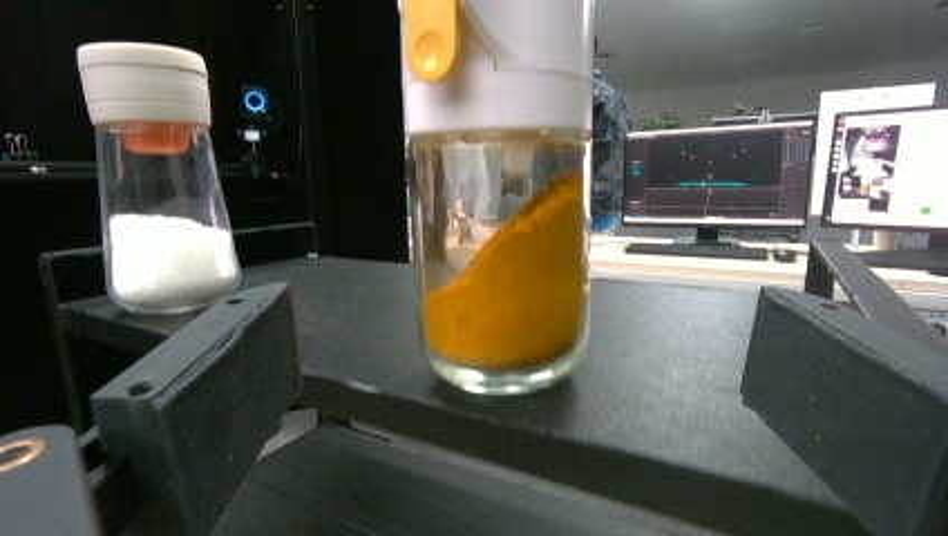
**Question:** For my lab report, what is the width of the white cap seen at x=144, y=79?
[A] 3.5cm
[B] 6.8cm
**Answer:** A

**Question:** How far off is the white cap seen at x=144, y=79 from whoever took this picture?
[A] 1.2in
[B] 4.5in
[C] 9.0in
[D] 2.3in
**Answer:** C

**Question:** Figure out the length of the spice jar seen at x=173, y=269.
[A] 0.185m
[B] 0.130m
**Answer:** B

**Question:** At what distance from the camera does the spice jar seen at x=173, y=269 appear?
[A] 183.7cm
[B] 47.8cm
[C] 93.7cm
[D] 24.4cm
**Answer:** D

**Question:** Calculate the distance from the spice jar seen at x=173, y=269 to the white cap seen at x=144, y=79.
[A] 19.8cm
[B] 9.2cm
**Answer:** B

